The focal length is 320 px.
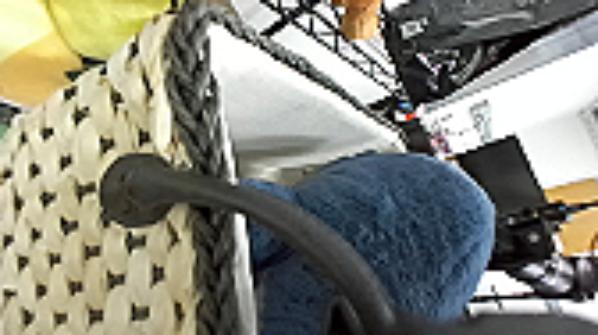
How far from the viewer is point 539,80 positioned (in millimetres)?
1986

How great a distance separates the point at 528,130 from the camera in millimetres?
3515

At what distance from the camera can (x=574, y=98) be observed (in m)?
2.73

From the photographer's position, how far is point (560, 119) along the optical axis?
3433 millimetres

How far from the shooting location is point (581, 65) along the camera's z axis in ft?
6.38

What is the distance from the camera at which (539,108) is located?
2.75 meters

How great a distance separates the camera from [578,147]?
3343 mm

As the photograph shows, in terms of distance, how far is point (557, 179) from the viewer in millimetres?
3363

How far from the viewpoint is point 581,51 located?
1.73m
